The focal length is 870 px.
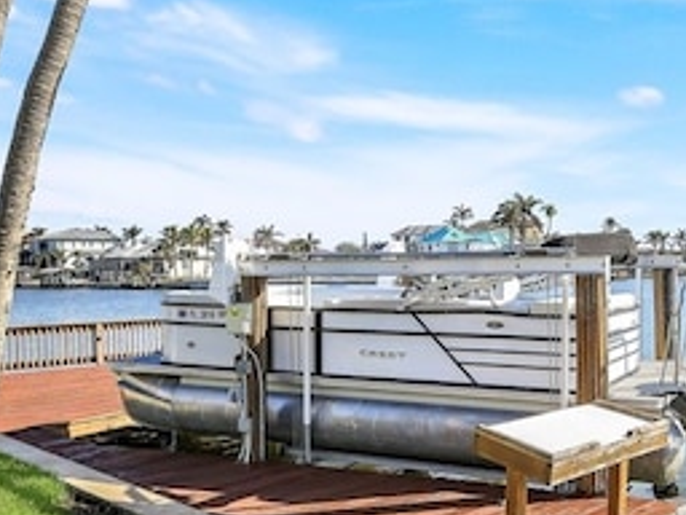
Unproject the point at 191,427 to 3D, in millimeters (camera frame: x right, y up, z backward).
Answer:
(-1850, -2199, -11569)

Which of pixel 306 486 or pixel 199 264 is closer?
pixel 306 486

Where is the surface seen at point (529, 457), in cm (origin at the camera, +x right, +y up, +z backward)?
(127, -136, -570)

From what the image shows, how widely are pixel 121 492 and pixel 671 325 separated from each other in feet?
20.3

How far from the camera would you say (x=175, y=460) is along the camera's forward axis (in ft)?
35.9

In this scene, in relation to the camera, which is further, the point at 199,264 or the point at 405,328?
the point at 199,264

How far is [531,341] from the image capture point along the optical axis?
30.0 feet

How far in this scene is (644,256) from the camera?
28.7 feet

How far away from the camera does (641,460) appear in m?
8.63

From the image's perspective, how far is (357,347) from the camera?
409 inches

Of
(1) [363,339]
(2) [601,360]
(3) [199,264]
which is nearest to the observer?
(2) [601,360]

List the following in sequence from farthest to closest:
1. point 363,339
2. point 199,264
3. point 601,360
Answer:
point 199,264
point 363,339
point 601,360

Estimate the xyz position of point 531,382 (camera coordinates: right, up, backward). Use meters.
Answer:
(2.06, -1.36, -9.13)

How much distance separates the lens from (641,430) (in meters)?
6.41

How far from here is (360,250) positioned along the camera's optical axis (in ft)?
33.6

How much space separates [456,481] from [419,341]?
64.0 inches

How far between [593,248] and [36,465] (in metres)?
6.71

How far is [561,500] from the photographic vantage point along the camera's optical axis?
8.77m

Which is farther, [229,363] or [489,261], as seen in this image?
[229,363]

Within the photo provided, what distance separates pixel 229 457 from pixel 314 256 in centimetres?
285

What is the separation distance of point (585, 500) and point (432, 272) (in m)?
2.91

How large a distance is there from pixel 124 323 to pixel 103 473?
10.7 meters

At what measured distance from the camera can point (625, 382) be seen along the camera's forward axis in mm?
9383
